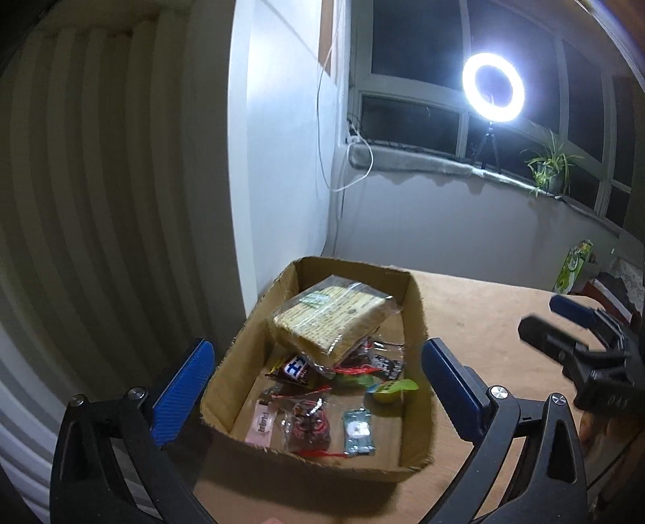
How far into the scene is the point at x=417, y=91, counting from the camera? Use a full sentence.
Seen from the camera, the point at x=417, y=91 lies at a depth of 111.8 centimeters.
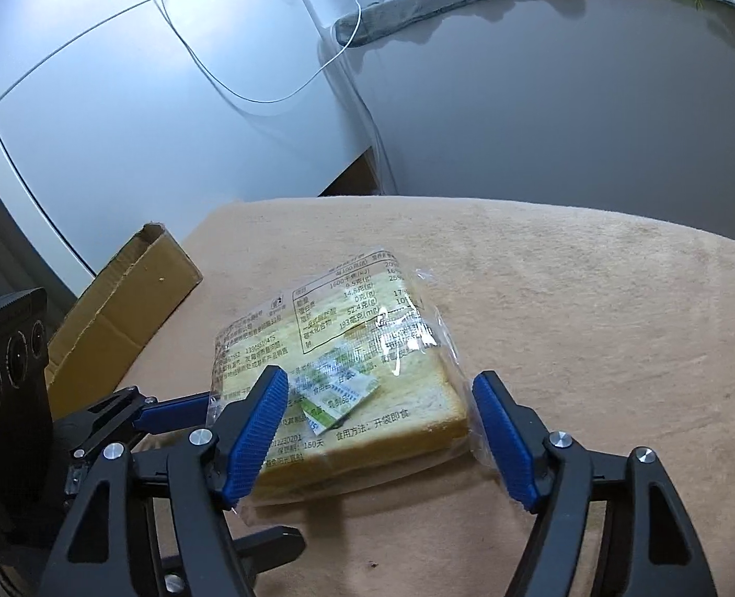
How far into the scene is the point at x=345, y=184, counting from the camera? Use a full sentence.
Seen from the camera, the point at x=345, y=184 lies at a depth of 73.5 centimeters.
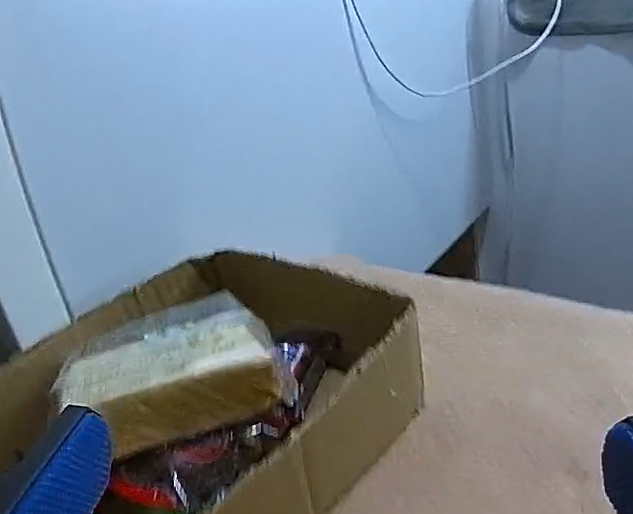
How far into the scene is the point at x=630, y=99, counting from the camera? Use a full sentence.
Seen from the camera, the point at x=630, y=99 lies at a depth of 63.4 centimeters.
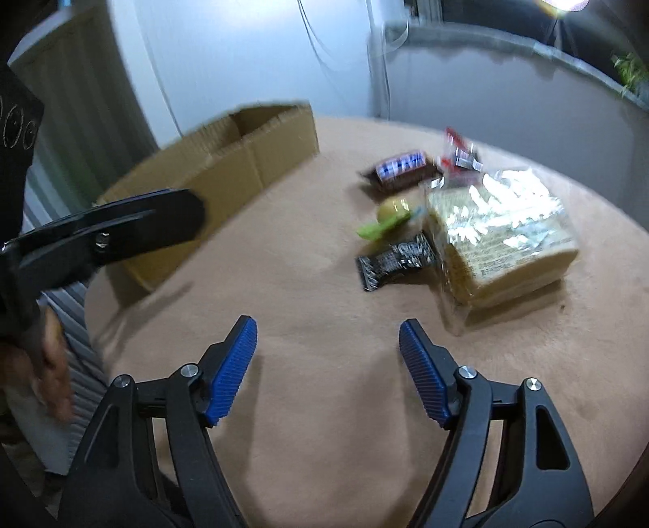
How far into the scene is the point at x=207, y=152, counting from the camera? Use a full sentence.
Seen from the camera, the point at x=207, y=152 lies at a depth of 32.0 centimeters.
